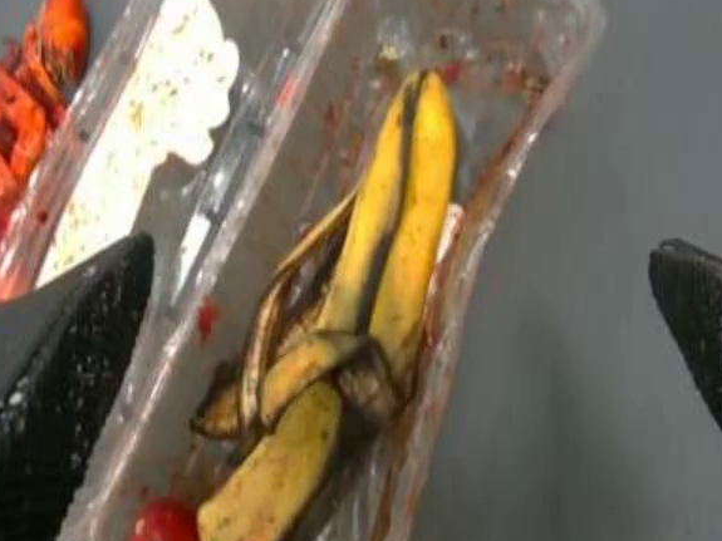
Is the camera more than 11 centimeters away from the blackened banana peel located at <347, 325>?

yep

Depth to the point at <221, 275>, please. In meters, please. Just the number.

0.210

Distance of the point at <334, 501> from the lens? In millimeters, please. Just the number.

195

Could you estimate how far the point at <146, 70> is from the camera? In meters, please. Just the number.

0.251

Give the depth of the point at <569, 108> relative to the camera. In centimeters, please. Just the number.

22.1

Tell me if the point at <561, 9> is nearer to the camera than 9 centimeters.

nope

